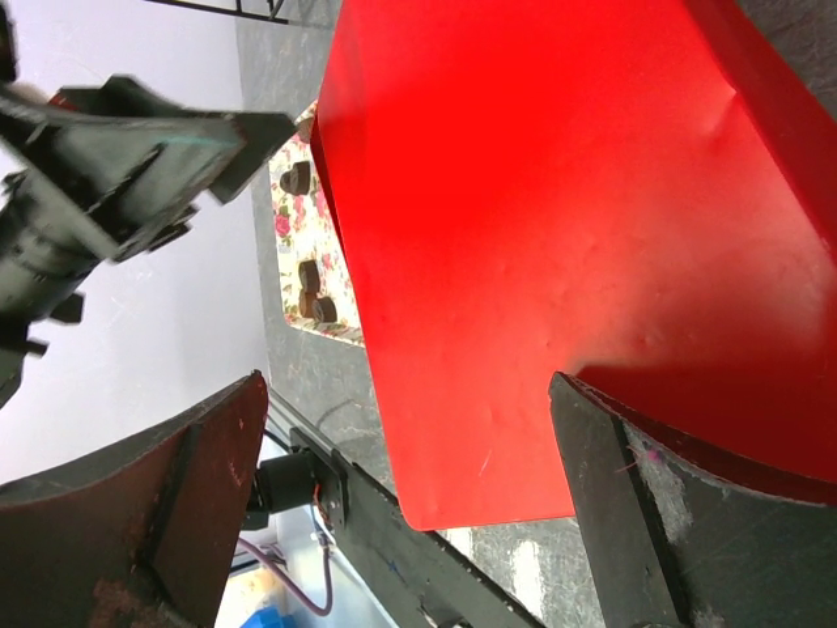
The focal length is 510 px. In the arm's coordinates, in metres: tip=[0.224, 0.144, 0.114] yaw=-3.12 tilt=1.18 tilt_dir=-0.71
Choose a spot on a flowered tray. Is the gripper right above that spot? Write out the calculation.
Flowered tray: pixel (306, 234)
Where the gripper would land: (519, 366)
Error right in the image ≈ -0.423 m
Error up in the image ≈ 0.027 m
Image right, in the arm's axes = (cos(yaw), sin(yaw)) = (cos(-3.12), sin(-3.12)) = (-1.000, -0.022)
Image up, in the arm's axes = (-sin(yaw), cos(yaw)) = (0.022, -1.000)
Move = error right × image right + error up × image up = -0.423 × (-1.000, -0.022) + 0.027 × (0.022, -1.000) = (0.424, -0.018) m
Target = tip + move = (0.224, 0.144) + (0.424, -0.018) = (0.648, 0.126) m
Length of the move = √(0.424² + (-0.018)²) = 0.424 m
Lined up (within 0.02 m)? 0.424 ≥ 0.02, so no
